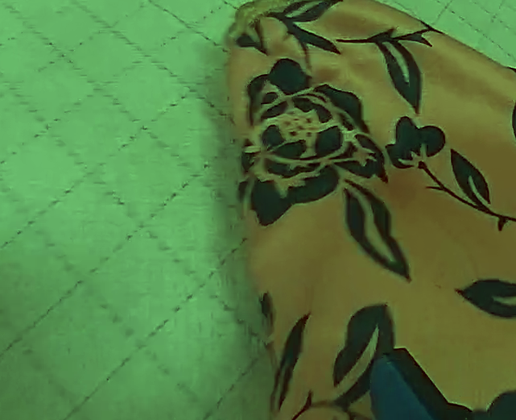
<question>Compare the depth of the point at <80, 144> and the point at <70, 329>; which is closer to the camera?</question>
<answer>the point at <70, 329></answer>
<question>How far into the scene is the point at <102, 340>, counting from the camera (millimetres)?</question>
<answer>157 millimetres</answer>
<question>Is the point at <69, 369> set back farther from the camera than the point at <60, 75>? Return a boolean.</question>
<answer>false</answer>
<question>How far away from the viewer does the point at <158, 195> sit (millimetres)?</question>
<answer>189 millimetres</answer>
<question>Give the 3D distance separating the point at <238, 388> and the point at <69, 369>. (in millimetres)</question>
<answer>57 millimetres</answer>
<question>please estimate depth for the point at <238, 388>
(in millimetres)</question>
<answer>156 millimetres</answer>
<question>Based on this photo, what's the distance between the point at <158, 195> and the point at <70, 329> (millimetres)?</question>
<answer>62 millimetres</answer>
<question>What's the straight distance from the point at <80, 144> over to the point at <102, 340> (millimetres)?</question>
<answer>85 millimetres</answer>
